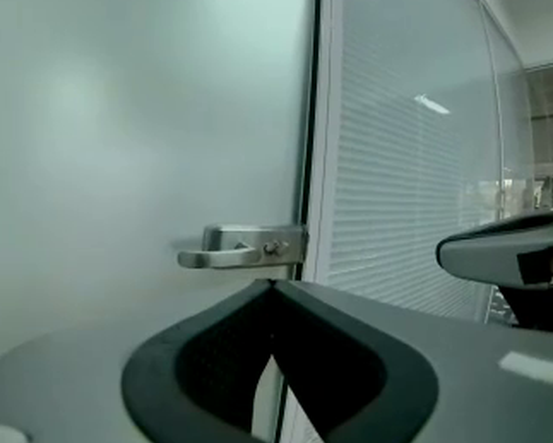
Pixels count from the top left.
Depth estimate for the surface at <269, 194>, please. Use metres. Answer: 0.430 m.
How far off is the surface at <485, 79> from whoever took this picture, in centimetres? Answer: 90.2 cm.
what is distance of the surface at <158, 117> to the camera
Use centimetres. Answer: 32.0 cm.
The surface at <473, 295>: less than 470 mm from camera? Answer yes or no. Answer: No.
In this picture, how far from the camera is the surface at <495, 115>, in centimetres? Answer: 98.7 cm.
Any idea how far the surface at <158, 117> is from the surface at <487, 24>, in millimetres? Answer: 1728 mm.
